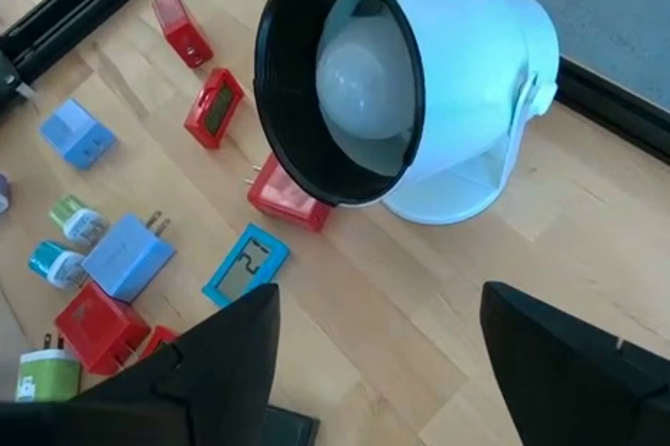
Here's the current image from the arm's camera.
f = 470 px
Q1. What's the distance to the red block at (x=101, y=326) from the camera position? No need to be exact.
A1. 13 inches

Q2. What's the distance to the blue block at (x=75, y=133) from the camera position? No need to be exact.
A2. 17 inches

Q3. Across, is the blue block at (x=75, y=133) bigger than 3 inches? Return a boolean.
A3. false

